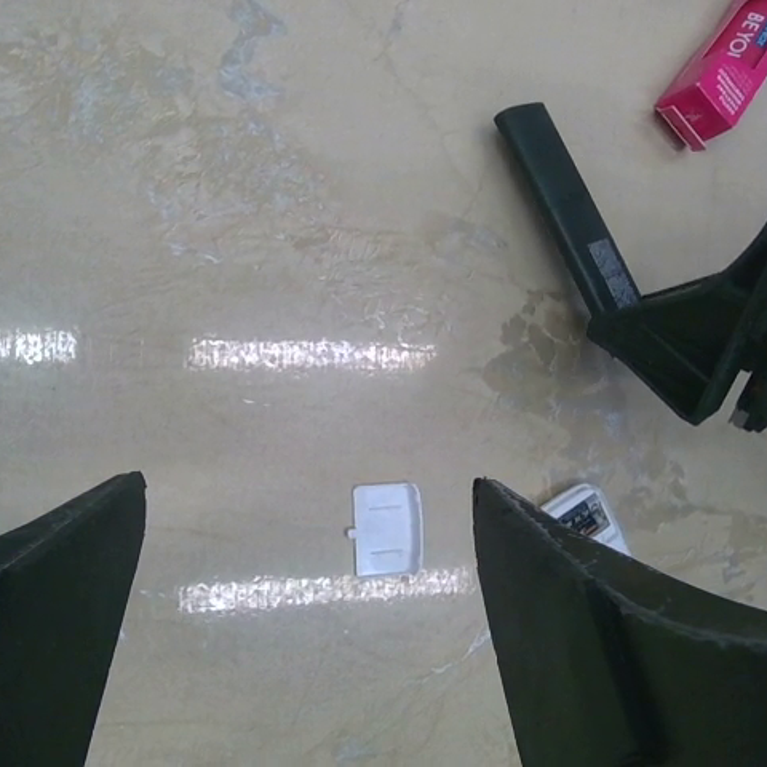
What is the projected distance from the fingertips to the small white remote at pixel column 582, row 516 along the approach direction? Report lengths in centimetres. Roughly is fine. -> Something like 10 cm.
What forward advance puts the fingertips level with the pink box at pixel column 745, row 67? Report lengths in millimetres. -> That'd be 323 mm.
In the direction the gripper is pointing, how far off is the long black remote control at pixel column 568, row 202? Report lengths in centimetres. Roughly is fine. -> Still 22 cm.
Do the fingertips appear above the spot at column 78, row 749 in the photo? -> Yes.
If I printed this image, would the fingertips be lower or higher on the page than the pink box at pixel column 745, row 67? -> In the image, the fingertips appear lower than the pink box at pixel column 745, row 67.
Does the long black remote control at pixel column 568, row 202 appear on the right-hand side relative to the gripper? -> yes
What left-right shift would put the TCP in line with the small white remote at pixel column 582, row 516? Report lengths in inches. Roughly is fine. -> 6 in right, approximately.
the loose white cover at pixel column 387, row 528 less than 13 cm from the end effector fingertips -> no
